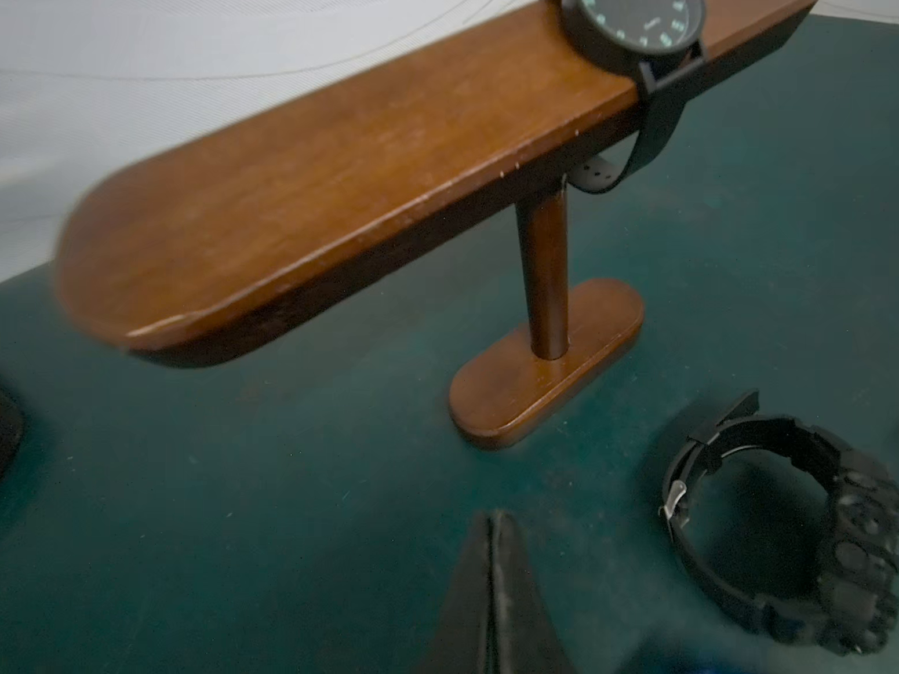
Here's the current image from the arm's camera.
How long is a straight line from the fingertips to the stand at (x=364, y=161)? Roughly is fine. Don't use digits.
nine centimetres
